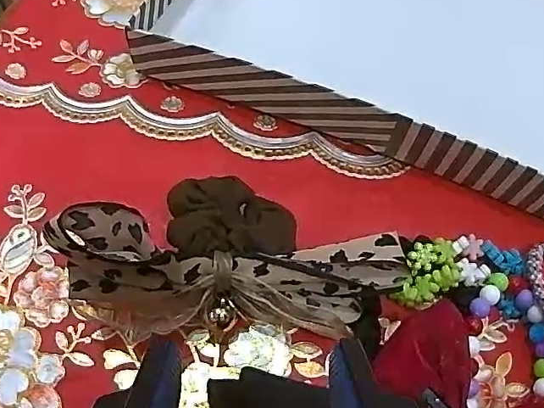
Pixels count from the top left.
Query: Imagine someone sliding the leopard bow at (119, 270) over to the brown scrunchie at (218, 213). Right or left, in the image?
Result: right
Query: what sideways direction should the striped box at (180, 64) move in to be centred in the image horizontally?
Result: right
Query: Hey, in this wrist-cam shot, is the brown scrunchie at (218, 213) down or up from the striped box at (180, 64)?
Result: down
Query: Relative to the photo, should the striped box at (180, 64) be pushed down or up so it arrives at the leopard bow at (119, 270)?
Result: down
